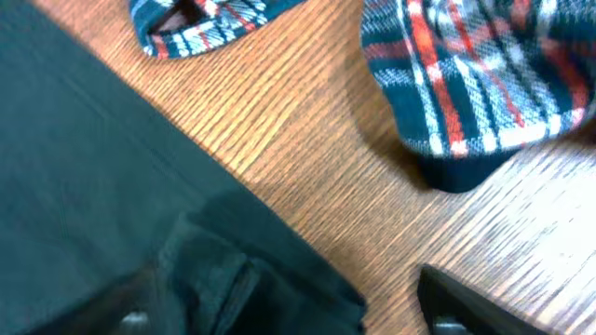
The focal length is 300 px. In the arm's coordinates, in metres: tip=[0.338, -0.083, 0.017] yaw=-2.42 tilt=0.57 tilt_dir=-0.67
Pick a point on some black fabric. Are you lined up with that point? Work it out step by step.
Black fabric: pixel (453, 175)
Where the gripper would land: (302, 261)
Gap right in the image ≈ 0.055 m
Gap up in the image ≈ 0.033 m
Image right, in the arm's axes = (cos(yaw), sin(yaw)) = (cos(-2.42), sin(-2.42)) = (-0.751, -0.661)
Image up, in the arm's axes = (-sin(yaw), cos(yaw)) = (0.661, -0.751)
Move = gap right × image right + gap up × image up = 0.055 × (-0.751, -0.661) + 0.033 × (0.661, -0.751) = (-0.019, -0.061) m
Goal = tip + move = (0.338, -0.083) + (-0.019, -0.061) = (0.319, -0.144) m
Length of the move = √((-0.019)² + (-0.061)²) = 0.064 m
Lined up (within 0.02 m)? 0.064 ≥ 0.02, so no
